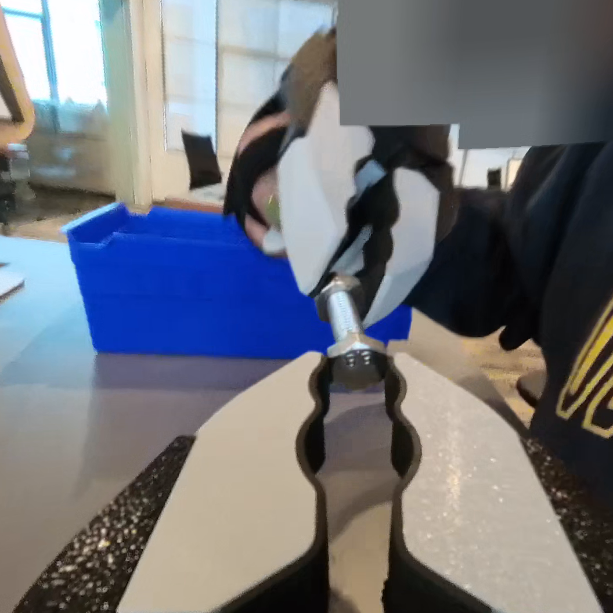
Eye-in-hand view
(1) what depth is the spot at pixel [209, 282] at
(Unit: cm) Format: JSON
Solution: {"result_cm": 41.7}
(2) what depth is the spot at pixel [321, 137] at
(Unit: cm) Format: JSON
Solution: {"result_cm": 18.3}
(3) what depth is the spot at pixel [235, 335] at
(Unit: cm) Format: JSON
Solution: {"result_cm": 43.8}
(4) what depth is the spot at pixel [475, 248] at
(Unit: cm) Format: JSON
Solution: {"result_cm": 33.3}
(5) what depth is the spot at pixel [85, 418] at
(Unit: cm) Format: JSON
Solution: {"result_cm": 32.5}
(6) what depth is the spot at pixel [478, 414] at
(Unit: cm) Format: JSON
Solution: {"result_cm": 9.5}
